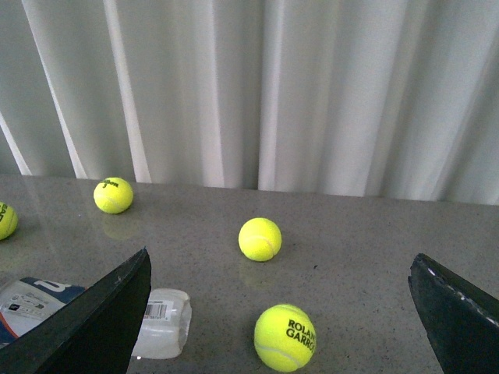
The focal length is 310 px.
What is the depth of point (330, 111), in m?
0.608
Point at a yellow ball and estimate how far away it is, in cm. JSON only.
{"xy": [284, 331], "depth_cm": 32.0}
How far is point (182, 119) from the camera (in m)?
0.642
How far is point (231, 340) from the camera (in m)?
0.376
